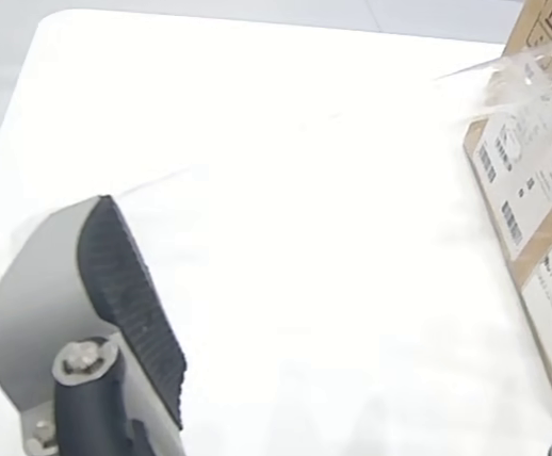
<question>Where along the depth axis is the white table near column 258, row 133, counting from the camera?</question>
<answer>about 37.6 centimeters</answer>
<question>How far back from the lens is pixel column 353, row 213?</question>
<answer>about 33.6 centimeters</answer>
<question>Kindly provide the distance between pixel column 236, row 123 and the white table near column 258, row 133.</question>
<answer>about 1.9 centimeters</answer>
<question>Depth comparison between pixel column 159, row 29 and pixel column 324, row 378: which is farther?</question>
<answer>pixel column 159, row 29</answer>
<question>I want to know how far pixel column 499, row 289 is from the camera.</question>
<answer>about 30.6 centimeters</answer>
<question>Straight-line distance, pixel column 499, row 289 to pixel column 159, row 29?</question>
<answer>about 34.4 centimeters</answer>
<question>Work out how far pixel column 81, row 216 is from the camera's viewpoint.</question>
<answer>about 10.6 centimeters</answer>
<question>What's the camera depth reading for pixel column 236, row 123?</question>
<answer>about 38.0 centimeters</answer>
